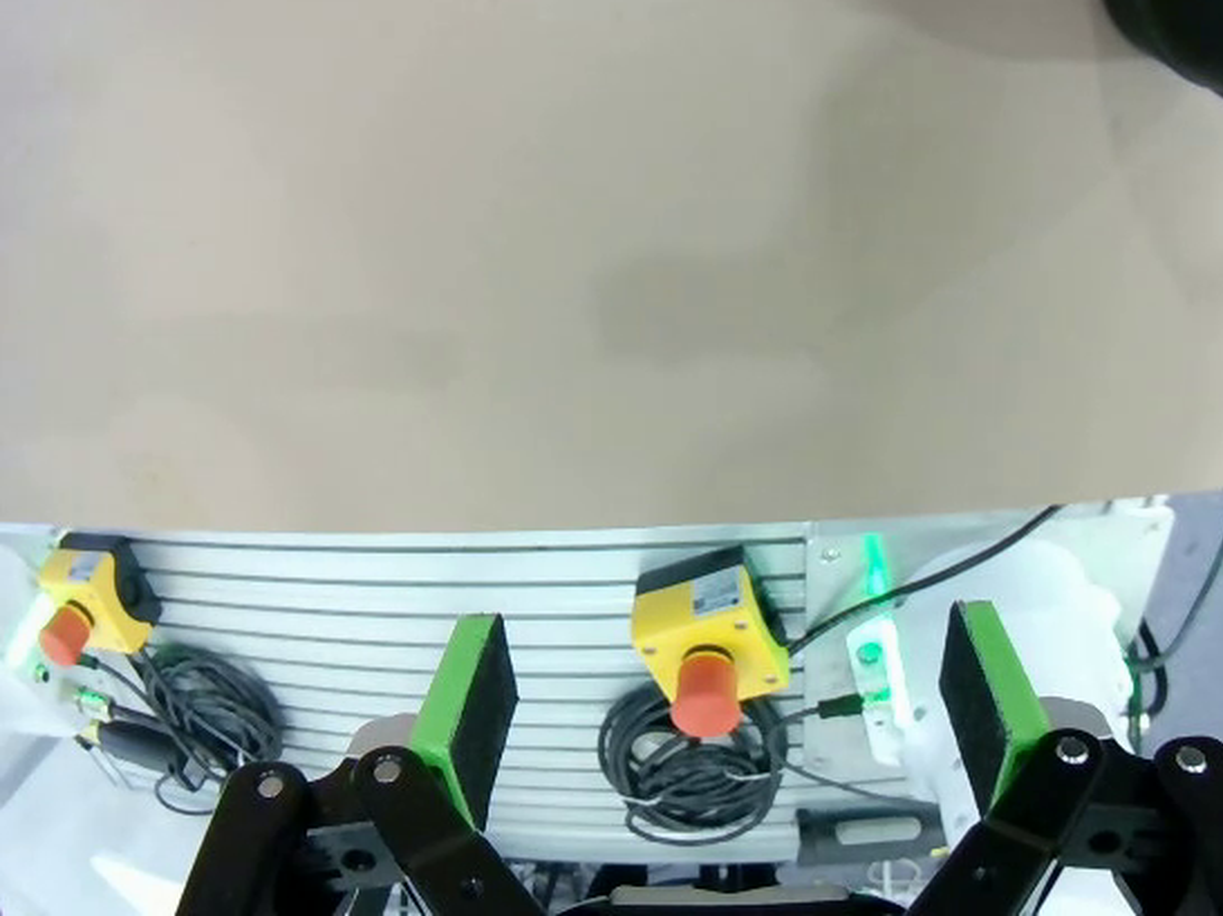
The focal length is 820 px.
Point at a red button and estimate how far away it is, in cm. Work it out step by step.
Location: (704, 708)
Edges: (677, 695), (735, 695)
Apparent span = 735 − 677 = 58 px
True span ≈ 3.2 cm
Distance from the camera = focal length × true span ÷ apparent span = 820 × 3.2 ÷ 58 = 45.2 cm
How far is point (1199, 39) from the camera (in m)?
0.163
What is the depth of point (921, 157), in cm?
23.6
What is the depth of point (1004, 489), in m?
0.301
